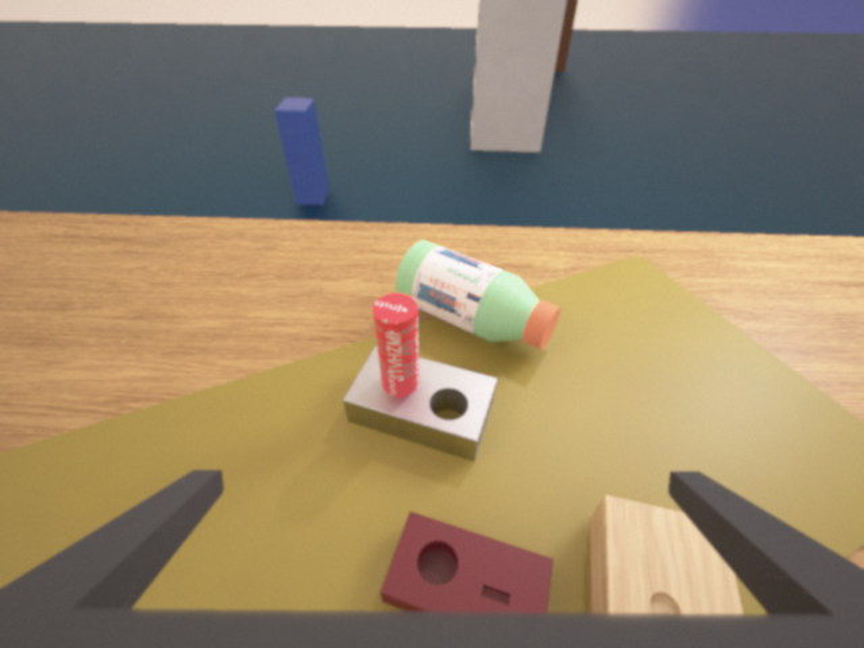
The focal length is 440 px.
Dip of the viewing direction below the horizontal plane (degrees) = 44
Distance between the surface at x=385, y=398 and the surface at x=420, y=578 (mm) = 93
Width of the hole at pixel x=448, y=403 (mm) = 22
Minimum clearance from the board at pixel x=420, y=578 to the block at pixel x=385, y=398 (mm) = 43
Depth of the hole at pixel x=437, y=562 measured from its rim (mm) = 11
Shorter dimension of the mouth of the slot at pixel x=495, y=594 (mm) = 5
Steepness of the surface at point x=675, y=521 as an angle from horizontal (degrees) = 0
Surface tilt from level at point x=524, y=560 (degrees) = 0
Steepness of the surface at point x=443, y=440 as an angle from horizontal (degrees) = 90
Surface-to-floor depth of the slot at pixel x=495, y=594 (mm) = 3
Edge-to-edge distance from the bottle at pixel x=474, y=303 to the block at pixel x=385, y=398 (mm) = 35
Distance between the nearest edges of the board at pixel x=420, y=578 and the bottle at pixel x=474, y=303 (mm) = 123
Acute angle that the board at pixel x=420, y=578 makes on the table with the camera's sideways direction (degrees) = 18
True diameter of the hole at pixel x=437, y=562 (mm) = 18
